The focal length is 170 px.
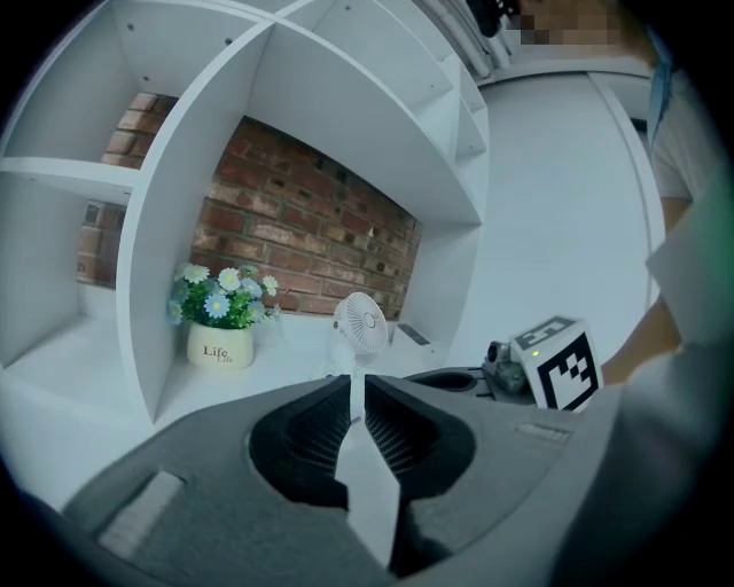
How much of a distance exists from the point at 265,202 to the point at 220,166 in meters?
0.143

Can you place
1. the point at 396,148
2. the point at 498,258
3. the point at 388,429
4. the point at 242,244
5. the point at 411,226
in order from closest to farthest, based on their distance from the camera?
the point at 388,429
the point at 396,148
the point at 242,244
the point at 498,258
the point at 411,226

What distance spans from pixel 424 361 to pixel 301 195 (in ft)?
2.143

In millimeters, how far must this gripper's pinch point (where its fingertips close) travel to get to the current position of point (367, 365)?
363

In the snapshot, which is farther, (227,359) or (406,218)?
(406,218)

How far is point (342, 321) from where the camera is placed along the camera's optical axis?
14.00 inches

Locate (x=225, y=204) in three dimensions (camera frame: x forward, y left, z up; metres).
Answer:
(0.316, 0.323, 0.203)

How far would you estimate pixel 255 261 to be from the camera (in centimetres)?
39.6

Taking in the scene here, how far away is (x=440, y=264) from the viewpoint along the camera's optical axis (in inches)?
24.08

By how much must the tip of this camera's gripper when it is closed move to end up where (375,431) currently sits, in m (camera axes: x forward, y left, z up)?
(-0.022, 0.001, -0.032)

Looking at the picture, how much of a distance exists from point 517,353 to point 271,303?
1.672ft

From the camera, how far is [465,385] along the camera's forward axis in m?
0.155

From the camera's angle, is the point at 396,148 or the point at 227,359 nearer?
the point at 227,359

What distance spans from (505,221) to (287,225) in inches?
26.44

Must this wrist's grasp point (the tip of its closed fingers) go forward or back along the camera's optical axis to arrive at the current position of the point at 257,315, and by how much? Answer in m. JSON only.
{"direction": "forward", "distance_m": 0.171}

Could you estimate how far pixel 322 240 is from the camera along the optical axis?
1.636ft

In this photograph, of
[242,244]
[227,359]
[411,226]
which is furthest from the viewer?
[411,226]

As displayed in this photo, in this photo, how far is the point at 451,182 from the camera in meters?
0.361

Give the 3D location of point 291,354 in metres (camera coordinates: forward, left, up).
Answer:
(0.377, 0.169, -0.150)

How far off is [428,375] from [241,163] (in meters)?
0.561

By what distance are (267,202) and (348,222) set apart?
0.817 feet

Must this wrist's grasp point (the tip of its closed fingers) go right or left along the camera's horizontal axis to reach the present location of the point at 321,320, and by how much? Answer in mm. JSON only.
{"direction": "left", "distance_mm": 123}

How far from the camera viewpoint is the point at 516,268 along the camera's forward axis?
0.427 meters

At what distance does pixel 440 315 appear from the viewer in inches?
23.15

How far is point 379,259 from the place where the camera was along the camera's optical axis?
660 millimetres

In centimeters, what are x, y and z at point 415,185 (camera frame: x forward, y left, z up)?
(42.3, -14.3, 29.3)

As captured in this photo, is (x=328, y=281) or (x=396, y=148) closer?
(x=396, y=148)
